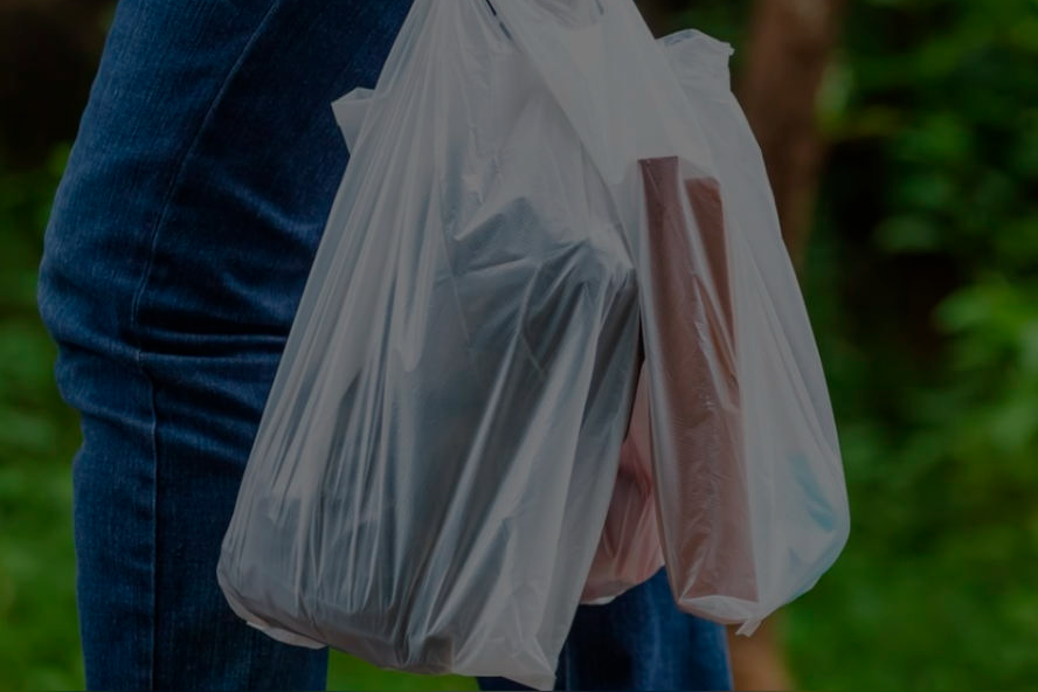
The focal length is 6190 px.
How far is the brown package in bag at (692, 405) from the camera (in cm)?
298.4
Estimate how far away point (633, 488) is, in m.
3.06
